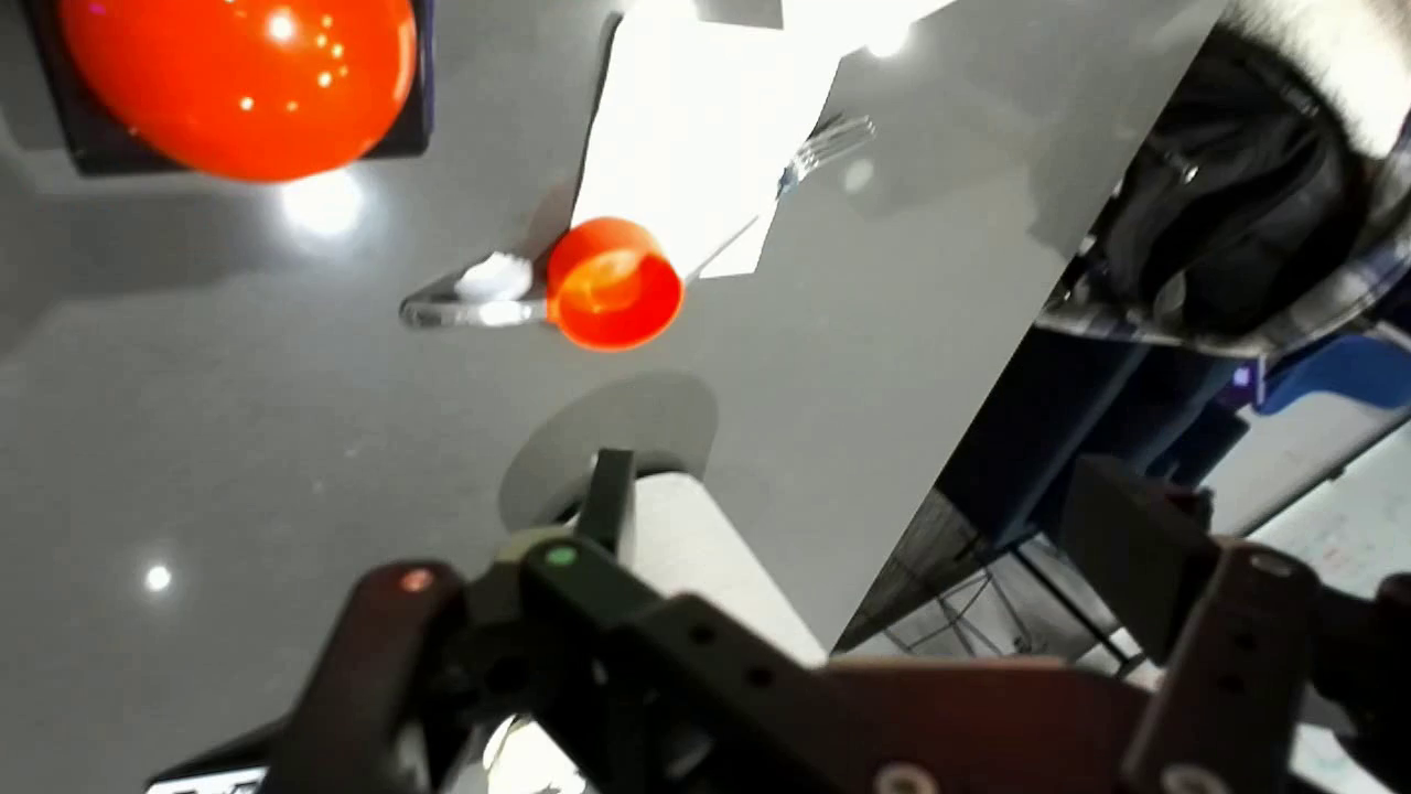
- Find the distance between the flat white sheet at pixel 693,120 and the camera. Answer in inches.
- I'd estimate 17.3 in.
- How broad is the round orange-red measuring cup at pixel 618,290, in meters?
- Just about 0.072 m.
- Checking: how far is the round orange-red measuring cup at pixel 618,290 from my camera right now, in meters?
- The round orange-red measuring cup at pixel 618,290 sits about 0.466 m away.
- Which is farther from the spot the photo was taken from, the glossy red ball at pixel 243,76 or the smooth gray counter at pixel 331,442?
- The more distant is the smooth gray counter.
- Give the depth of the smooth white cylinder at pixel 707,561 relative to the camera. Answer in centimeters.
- Its depth is about 60.8 cm.
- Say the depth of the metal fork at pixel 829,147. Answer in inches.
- It's about 20.4 in away.
